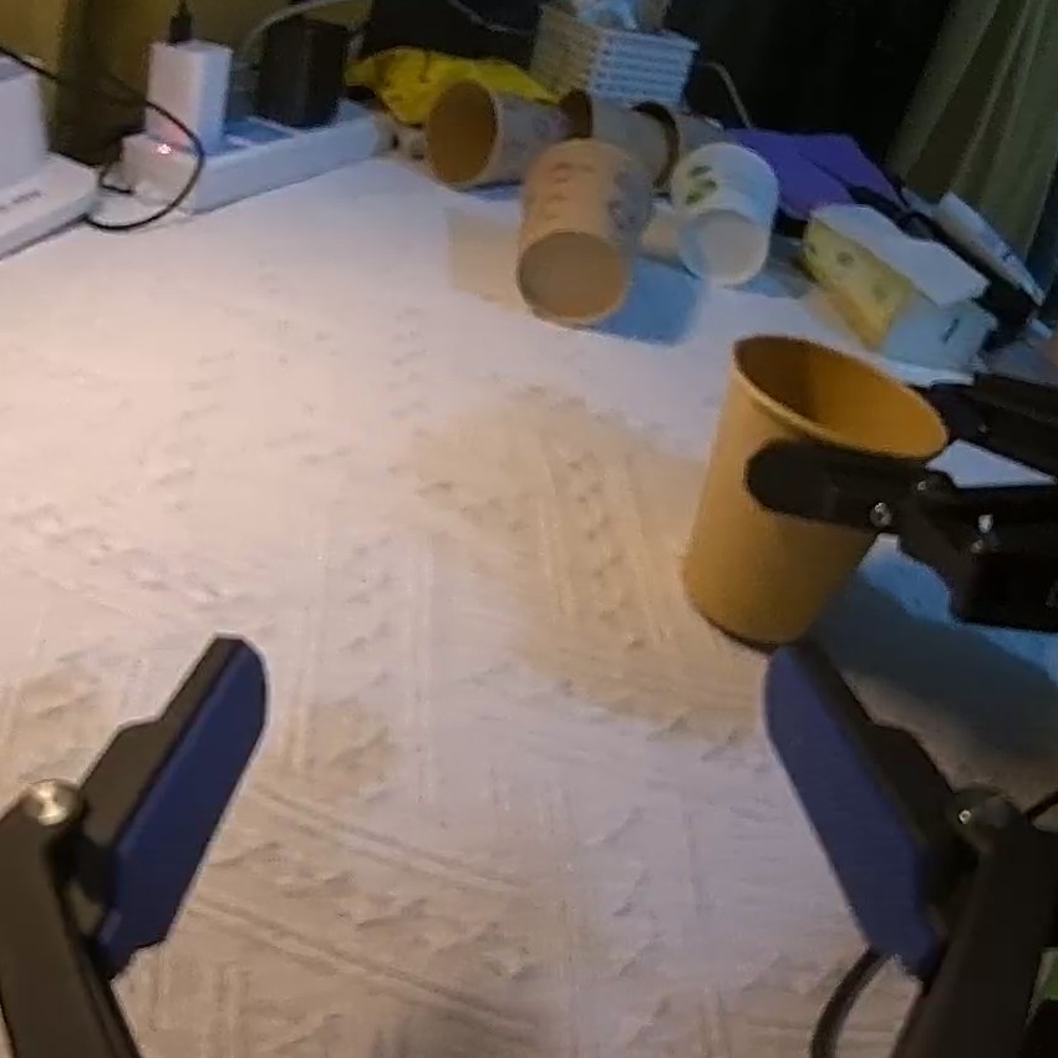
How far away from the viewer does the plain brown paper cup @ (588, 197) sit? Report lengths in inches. 13.5 inches
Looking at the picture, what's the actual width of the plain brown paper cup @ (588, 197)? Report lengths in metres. 0.054 metres
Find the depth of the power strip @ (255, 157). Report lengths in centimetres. 38.9 centimetres
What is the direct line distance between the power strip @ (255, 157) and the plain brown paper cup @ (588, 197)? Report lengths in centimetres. 19.1 centimetres
